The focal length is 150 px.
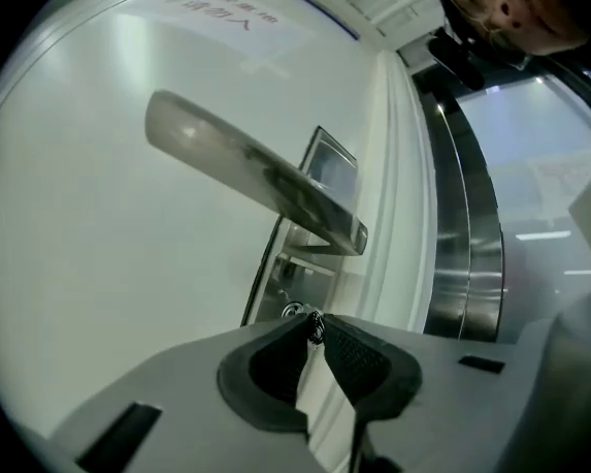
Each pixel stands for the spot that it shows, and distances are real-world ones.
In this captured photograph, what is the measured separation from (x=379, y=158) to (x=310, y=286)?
189 millimetres

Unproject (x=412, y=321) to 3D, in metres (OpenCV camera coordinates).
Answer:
(0.144, 0.107, 0.148)

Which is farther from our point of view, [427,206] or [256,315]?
[427,206]

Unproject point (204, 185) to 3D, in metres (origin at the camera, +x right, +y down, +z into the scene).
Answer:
(-0.065, -0.036, 0.102)

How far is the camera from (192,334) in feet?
0.294

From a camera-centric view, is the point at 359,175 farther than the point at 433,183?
No

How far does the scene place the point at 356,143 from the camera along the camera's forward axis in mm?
191

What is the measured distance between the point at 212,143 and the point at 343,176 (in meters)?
0.151

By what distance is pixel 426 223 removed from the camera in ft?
0.597

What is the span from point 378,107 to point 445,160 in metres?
0.338

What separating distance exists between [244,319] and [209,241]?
6.4 centimetres

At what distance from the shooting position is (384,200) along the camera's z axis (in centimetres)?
16.2

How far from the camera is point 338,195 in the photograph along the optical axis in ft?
0.521

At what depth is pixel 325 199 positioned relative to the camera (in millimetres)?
65

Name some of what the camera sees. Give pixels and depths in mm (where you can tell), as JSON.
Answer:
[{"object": "steel lock plate", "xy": [294, 278], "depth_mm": 124}, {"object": "lever handle", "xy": [249, 170], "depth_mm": 53}, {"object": "silver door lock", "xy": [292, 309], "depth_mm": 120}, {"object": "small metal key", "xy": [316, 330]}]

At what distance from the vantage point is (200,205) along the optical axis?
100 millimetres

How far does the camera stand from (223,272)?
10.5 cm

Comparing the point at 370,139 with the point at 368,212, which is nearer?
the point at 368,212
